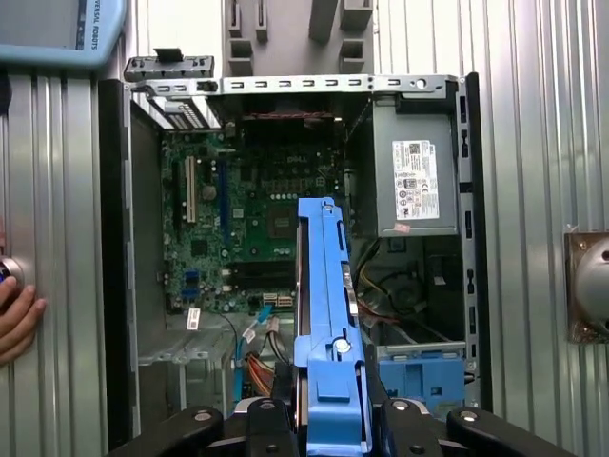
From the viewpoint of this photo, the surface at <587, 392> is 53.4 centimeters away.
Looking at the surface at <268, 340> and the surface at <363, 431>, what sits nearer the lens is the surface at <363, 431>.
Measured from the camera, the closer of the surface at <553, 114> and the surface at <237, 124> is the surface at <237, 124>.
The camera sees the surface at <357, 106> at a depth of 39.7 centimeters.
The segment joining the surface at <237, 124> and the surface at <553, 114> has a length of 45.6 centimeters.
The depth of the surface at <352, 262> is 51.5 centimeters.
